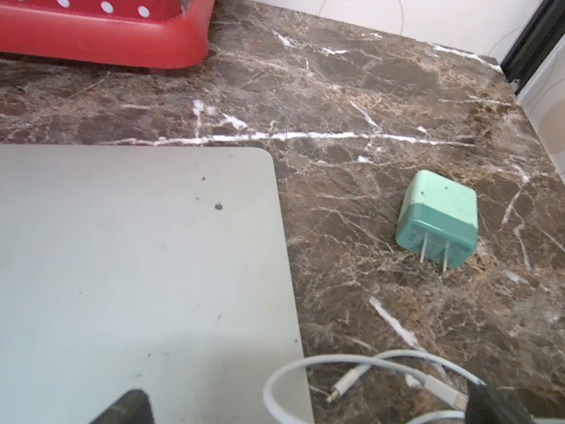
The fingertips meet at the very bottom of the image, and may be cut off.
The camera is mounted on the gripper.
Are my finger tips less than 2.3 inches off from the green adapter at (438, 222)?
Nope.
